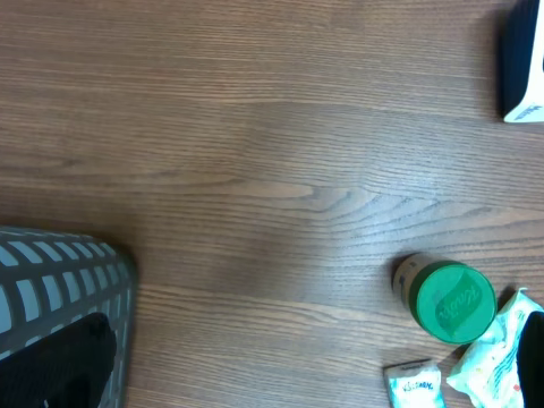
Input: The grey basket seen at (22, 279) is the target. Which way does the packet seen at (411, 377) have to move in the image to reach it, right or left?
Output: Left.
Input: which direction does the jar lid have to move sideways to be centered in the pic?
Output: Left.
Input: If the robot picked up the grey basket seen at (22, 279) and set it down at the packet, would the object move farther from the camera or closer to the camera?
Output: Farther.
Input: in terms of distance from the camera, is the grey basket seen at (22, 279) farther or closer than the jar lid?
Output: Closer.
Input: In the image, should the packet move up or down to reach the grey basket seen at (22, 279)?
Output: Up.
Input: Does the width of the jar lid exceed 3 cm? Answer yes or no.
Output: Yes.
